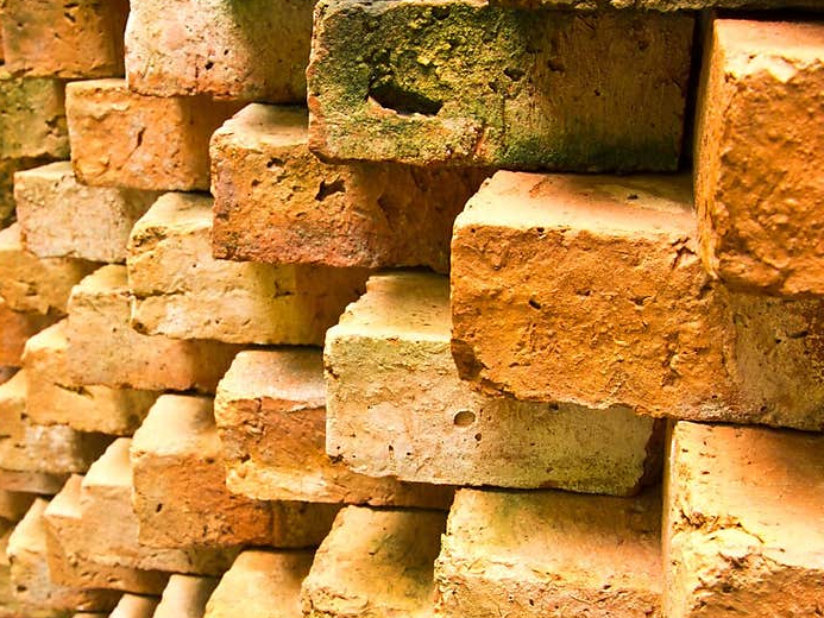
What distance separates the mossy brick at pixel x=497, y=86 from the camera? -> Close to 79.0 centimeters.
